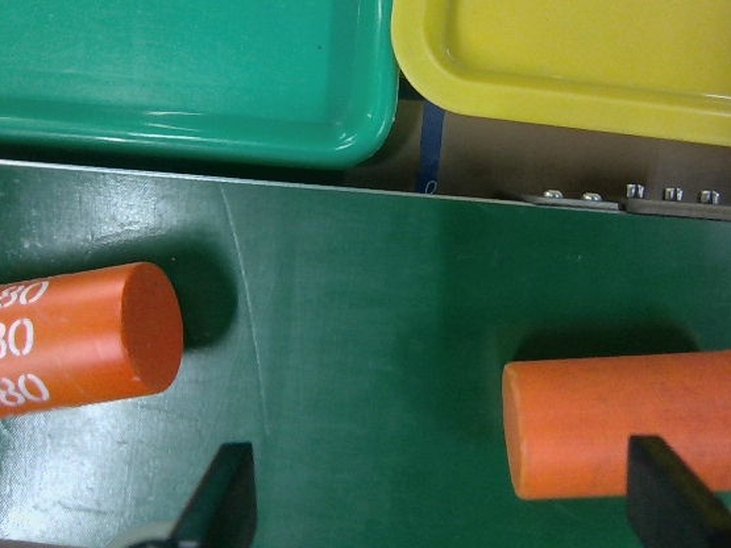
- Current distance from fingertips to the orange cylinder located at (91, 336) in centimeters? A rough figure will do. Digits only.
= 11
